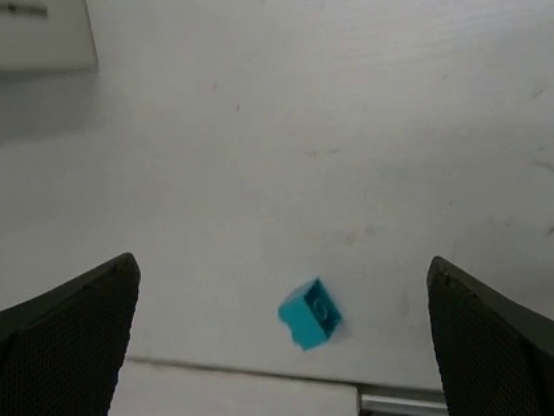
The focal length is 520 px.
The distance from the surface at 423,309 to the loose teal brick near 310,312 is 7 cm.
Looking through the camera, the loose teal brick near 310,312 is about 31 cm away.
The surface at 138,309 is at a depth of 40 cm.
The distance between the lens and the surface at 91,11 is 35 cm.
